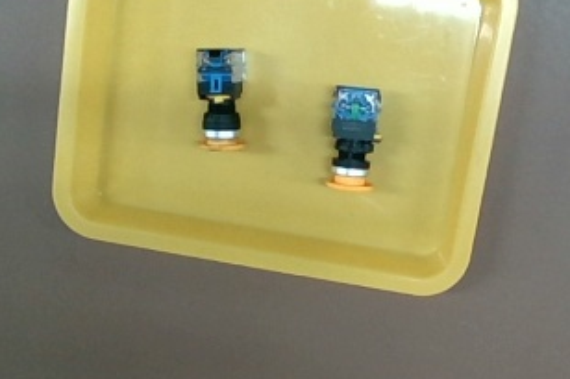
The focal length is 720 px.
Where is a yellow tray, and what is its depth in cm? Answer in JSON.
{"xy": [328, 8], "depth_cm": 55.2}
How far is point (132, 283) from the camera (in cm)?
59.7
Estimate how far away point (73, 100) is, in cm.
54.9
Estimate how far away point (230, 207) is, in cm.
58.3
